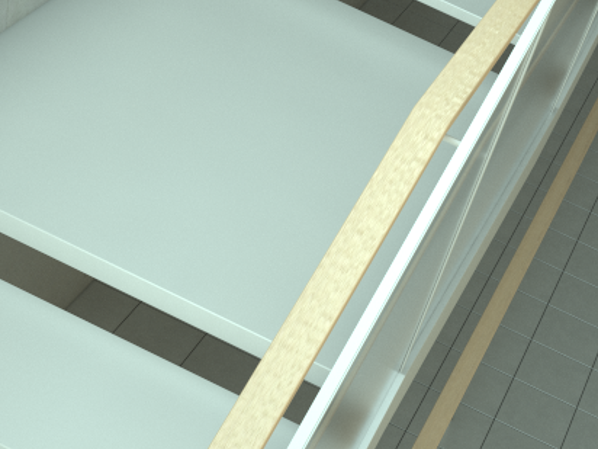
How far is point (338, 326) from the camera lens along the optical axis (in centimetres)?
320

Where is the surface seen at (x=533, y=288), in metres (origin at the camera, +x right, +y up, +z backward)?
(1.19, -0.33, -6.26)

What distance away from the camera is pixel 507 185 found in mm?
3758

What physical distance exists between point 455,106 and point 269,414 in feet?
2.72

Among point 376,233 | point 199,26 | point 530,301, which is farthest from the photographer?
point 530,301

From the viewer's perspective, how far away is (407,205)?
370 cm

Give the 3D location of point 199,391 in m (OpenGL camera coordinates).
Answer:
(-0.25, -0.42, -3.10)

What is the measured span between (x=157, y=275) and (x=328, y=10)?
165 cm

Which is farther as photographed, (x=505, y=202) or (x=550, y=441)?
(x=550, y=441)

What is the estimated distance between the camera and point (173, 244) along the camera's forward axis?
3.29 meters

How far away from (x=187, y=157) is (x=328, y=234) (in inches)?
18.3

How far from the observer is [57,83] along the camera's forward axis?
3.75m

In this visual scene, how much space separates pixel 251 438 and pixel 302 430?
287 millimetres

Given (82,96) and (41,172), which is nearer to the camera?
(41,172)

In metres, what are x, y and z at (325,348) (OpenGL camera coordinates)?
(0.07, -0.31, -3.12)

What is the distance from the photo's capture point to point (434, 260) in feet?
8.37

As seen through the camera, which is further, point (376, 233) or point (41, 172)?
point (41, 172)

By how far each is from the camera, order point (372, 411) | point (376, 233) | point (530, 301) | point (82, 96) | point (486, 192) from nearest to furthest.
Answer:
point (376, 233) → point (372, 411) → point (486, 192) → point (82, 96) → point (530, 301)

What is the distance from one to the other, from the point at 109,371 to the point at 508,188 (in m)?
1.39

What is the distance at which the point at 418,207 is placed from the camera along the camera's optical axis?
12.2ft

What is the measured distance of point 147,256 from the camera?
3.23 meters

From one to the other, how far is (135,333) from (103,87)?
1744mm

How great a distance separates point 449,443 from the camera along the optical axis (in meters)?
5.22
